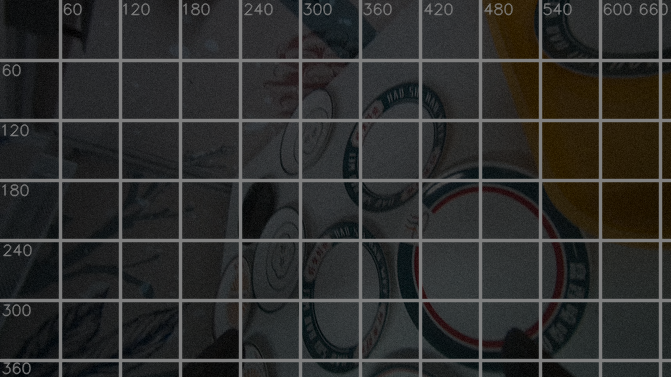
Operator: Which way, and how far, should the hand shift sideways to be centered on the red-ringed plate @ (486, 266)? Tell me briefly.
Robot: Just about 0.11 m to the right.
